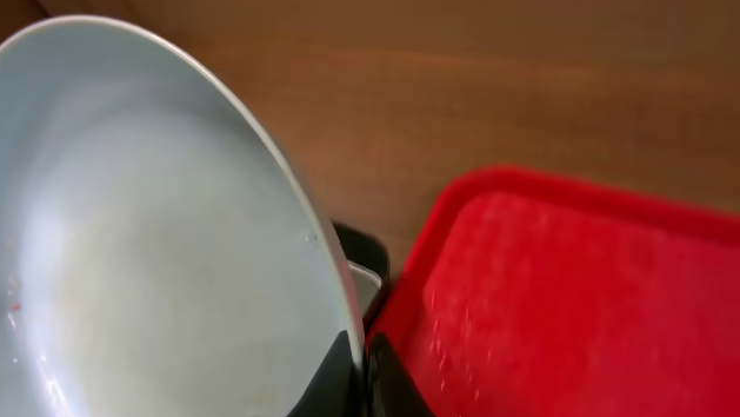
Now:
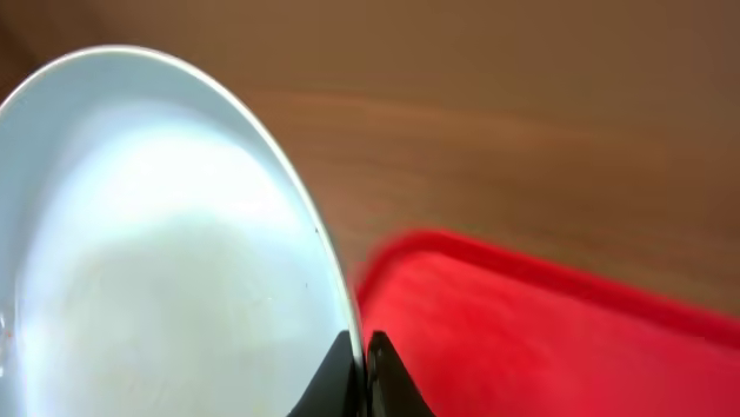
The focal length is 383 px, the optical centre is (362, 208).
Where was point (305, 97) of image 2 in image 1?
[340, 49]
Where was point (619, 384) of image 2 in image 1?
[722, 304]
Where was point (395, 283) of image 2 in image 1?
[469, 219]
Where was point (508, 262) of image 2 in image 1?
[588, 193]
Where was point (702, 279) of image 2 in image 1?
out of view
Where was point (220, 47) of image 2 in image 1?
out of view
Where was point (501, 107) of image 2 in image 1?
[556, 51]
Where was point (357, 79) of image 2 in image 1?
[400, 26]
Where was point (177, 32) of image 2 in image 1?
out of view
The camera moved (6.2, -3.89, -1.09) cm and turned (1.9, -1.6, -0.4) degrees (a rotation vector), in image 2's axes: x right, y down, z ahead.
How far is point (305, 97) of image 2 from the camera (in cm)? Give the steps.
Same point in image 1: (340, 49)
Lens distortion: small
Corrected for the turn = (340, 49) rotated by (-1.9, 1.6, 0.4) degrees = (352, 64)
Parallax in x = 352 - 305 = 47 px
Pixels from centre = 352 - 362 = -10 px
Depth = (focal length × move right - pixels from centre × move ahead) / parallax = (383 × 6.2 - (-10) × (-1.09)) / 47 = (2374.6 - 10.9) / 47 = 2363.7 / 47 = 50.3 cm
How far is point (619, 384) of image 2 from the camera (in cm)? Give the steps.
Same point in image 1: (722, 304)
Lens distortion: small
Corrected for the turn = (722, 304) rotated by (-1.9, 1.6, 0.4) degrees = (745, 323)
Parallax in x = 745 - 619 = 126 px
Pixels from centre = 745 - 362 = 383 px
Depth = (focal length × move right - pixels from centre × move ahead) / parallax = (383 × 6.2 - 383 × (-1.09)) / 126 = (2374.6 - (-417.47)) / 126 = 2792.07 / 126 = 22.2 cm
